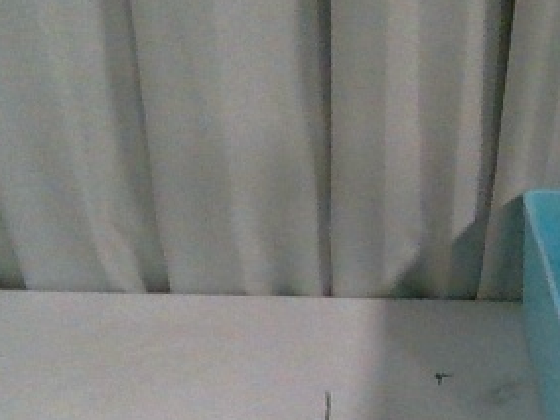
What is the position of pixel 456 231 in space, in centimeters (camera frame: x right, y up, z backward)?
(13.8, -1.7, -61.1)

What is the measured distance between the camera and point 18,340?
2.059ft

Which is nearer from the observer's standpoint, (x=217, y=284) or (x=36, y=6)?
(x=36, y=6)

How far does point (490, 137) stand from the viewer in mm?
572

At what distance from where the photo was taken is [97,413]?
1.769 feet

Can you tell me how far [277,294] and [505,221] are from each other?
0.655 ft

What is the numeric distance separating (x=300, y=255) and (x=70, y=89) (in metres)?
0.208

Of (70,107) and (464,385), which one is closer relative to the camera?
(464,385)

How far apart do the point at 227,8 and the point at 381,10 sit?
0.331 ft

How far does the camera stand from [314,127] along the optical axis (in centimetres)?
58.6

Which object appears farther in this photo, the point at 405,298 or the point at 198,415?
the point at 405,298

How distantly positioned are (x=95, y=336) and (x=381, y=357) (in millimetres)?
222

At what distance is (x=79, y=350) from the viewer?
0.608 m

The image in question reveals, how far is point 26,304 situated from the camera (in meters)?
0.675

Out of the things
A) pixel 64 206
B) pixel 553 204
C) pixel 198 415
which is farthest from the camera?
pixel 64 206

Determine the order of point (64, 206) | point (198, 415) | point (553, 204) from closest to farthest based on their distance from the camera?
point (198, 415), point (553, 204), point (64, 206)

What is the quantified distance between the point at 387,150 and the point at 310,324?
0.493 feet

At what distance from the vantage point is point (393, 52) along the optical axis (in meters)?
0.541

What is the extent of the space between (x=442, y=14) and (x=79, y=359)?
1.171 feet

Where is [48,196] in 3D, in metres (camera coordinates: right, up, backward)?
(-0.174, 0.008, -0.635)

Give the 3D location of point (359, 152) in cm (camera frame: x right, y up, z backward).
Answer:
(5.9, 4.1, -58.1)

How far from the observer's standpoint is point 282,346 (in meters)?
0.595

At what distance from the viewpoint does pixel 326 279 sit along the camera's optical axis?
0.654m
